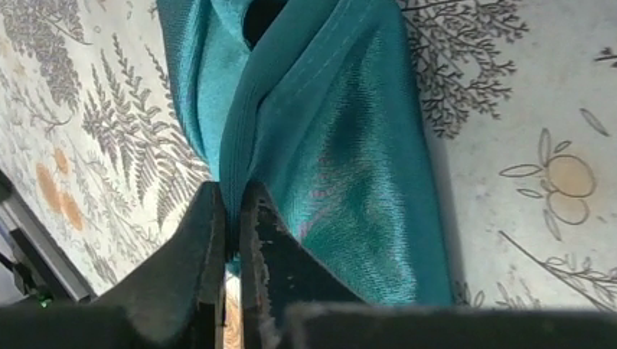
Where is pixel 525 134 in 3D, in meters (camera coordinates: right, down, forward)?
(0.047, -0.009, 0.144)

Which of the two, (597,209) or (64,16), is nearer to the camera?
(597,209)

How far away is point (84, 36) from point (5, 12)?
12.0 centimetres

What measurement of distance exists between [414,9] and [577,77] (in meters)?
0.041

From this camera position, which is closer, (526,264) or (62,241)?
(526,264)

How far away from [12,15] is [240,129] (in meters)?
0.302

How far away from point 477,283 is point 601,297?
3.2 centimetres

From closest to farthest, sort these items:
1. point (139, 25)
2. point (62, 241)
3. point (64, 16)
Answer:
point (139, 25) < point (64, 16) < point (62, 241)

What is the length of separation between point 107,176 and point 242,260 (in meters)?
0.267

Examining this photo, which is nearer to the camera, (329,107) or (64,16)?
(329,107)

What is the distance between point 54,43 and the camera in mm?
330

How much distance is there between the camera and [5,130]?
0.474m

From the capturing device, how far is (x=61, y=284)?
48.6 centimetres

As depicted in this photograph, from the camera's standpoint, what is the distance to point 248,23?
0.157m

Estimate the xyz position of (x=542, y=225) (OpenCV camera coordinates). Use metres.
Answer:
(0.053, 0.011, 0.150)

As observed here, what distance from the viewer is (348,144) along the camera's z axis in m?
0.162

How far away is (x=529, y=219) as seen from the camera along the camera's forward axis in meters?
0.152

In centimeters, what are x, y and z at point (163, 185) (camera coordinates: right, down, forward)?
(-6.9, 0.5, 29.1)

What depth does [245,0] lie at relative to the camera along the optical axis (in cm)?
15.2

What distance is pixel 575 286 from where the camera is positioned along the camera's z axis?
0.493ft

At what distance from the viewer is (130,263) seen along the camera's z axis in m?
0.364

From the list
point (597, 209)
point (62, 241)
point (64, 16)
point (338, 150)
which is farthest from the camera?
point (62, 241)
